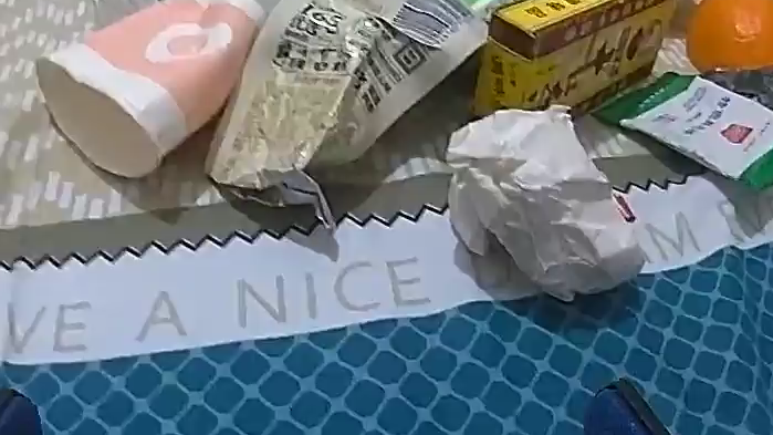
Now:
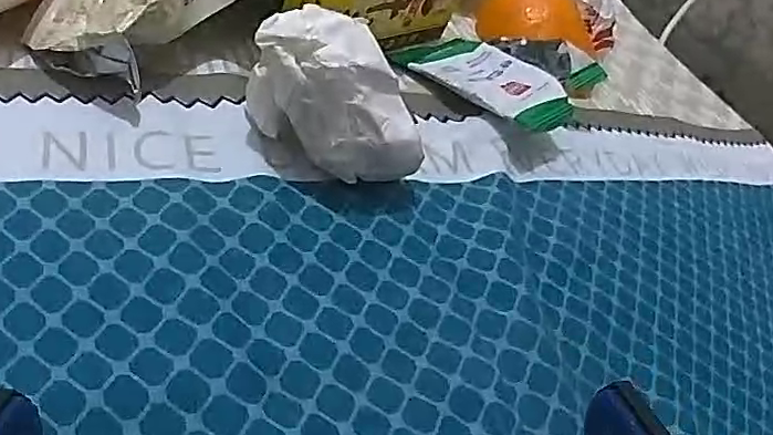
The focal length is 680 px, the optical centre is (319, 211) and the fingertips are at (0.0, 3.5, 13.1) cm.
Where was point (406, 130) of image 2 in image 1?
[622, 237]
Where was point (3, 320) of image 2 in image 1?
out of view
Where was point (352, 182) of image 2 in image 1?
[569, 299]
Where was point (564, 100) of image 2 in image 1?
out of view
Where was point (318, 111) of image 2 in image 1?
[526, 234]
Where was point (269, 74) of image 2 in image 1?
[469, 191]
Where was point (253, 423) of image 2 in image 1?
out of view
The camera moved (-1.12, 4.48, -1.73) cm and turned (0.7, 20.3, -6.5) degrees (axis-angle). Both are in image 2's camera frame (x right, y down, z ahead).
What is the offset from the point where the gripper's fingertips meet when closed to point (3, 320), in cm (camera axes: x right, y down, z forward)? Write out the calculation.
In image 1: out of view, so can't triangulate
Depth ~ 16.3 cm
Right of the camera ~ -8.3 cm
Down from the camera ~ 2.8 cm
From the fingertips = (right, down, depth) - fingertips = (-8.3, 2.8, 16.3) - (0.0, 3.5, 13.1) = (-8.3, -0.7, 3.2) cm
If I closed now, would that point be between the fingertips? no
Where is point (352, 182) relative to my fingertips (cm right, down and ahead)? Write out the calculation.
In image 1: (569, 299)
Lens distortion: small
With the camera's turn undone = (569, 299) rotated by (-0.7, -20.3, 6.5) degrees = (307, 315)
Shift in y = 315 - 182 = 133 px
Pixels from centre = 315 - 211 = 104 px
Depth = (focal length * move down - pixels from centre * move ahead) / shift = (680 * 4.48 - 104 * (-1.73)) / 133 = (3046.4 - (-179.92)) / 133 = 3226.32 / 133 = 24.3 cm
Right of the camera = (x - centre x) * depth / focal length = (352 - 319) * 24.3 / 680 = 1.2 cm
Down from the camera = (y - centre y) * depth / focal length = (182 - 211) * 24.3 / 680 = -1.0 cm
From the fingertips = (right, down, depth) - fingertips = (1.2, -1.0, 24.3) - (0.0, 3.5, 13.1) = (1.2, -4.5, 11.2) cm
If I closed now, would that point be between the fingertips? no
